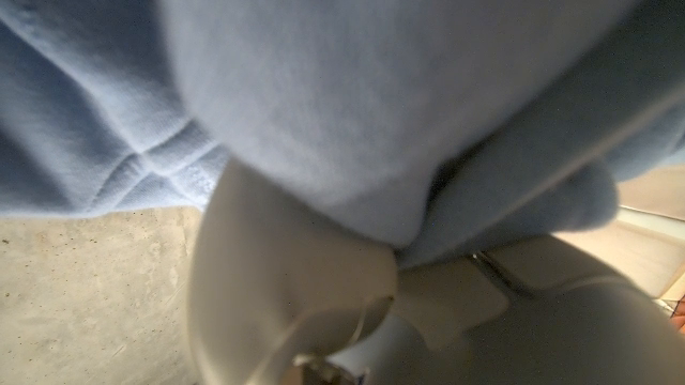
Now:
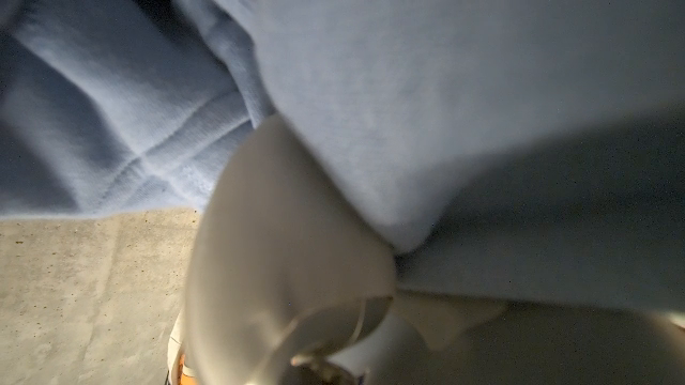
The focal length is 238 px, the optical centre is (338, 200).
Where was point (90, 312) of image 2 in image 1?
[176, 217]
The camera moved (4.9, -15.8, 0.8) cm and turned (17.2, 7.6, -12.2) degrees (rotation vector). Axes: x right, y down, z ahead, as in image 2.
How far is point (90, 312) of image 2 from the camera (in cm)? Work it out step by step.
Same point in image 1: (176, 217)
Lens distortion: small, but non-square pixels can throw off triangulation
Depth: about 72.8 cm
